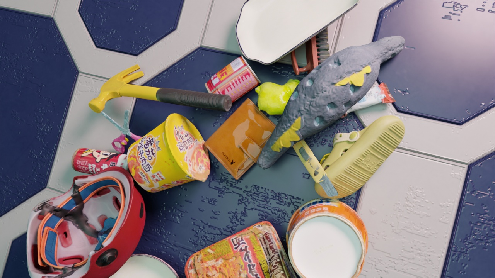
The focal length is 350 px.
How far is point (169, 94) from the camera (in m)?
0.680
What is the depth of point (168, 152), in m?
0.632
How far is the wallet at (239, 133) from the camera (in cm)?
70.4
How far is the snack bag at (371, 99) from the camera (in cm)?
66.0
